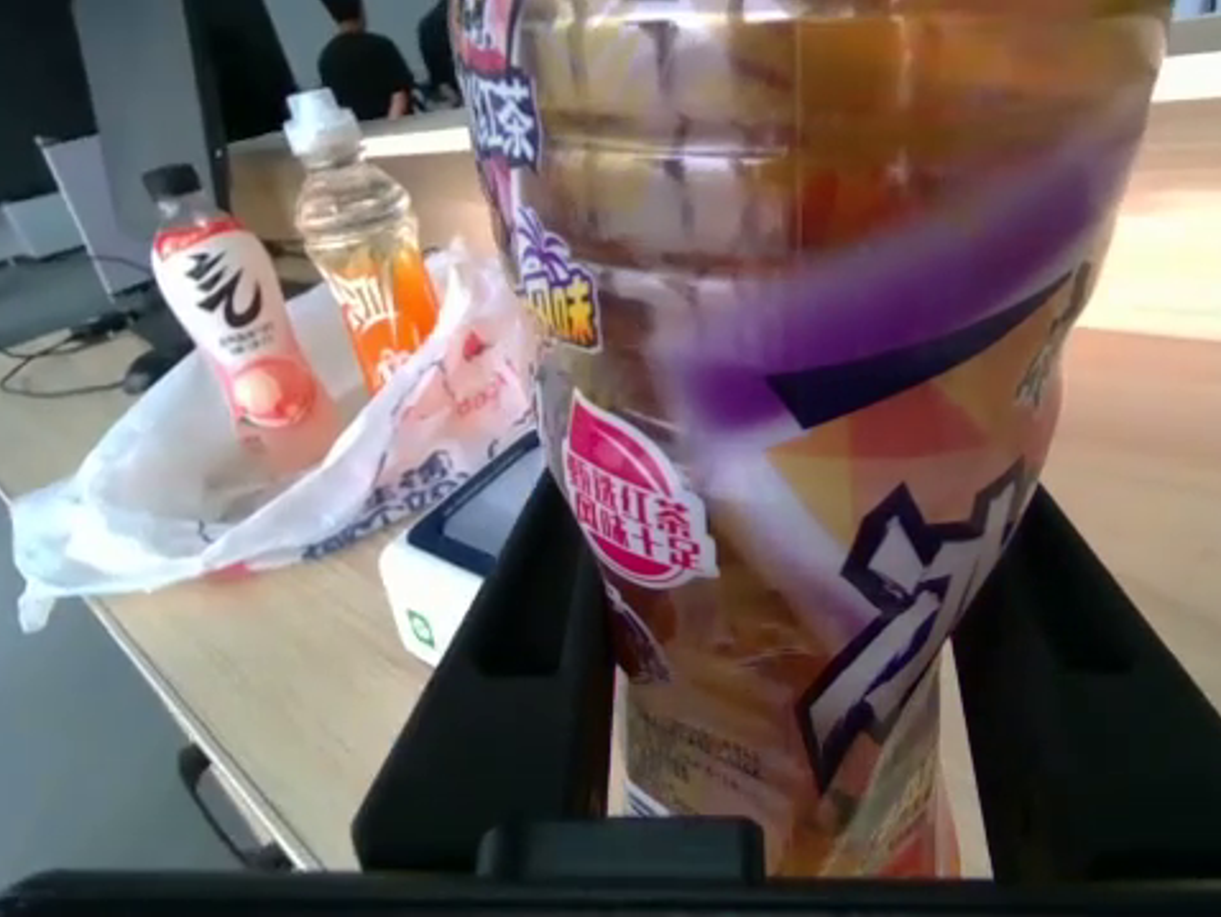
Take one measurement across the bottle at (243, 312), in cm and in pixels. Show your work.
Physical size ≈ 6.3 cm
Endpoints: (193, 338), (282, 293)
Apparent size = √((282 - 193)² + (338 - 293)²) = 100 px
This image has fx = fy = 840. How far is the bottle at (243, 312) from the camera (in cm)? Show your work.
Distance = focal length × physical size / apparent size = 840 × 6.3 / 100 = 52.9 cm
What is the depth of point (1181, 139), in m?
0.46
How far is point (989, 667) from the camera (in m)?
0.09
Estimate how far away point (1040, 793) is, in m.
0.07
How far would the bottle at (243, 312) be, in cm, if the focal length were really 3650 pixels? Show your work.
Distance = focal length × physical size / apparent size = 3650 × 6.3 / 100 = 229.9 cm
